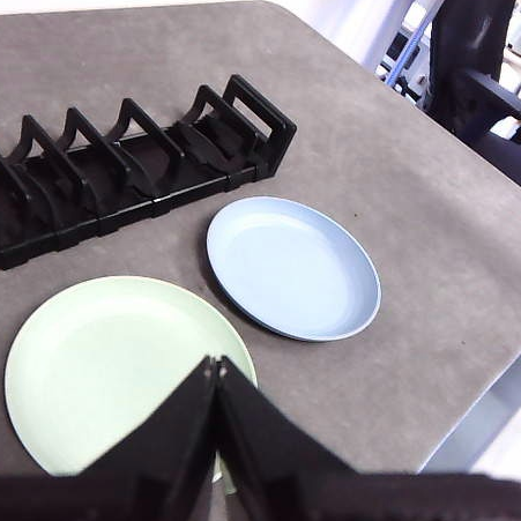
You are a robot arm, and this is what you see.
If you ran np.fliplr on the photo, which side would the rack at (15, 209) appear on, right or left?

Right

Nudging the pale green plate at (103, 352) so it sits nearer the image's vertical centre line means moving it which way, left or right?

Right

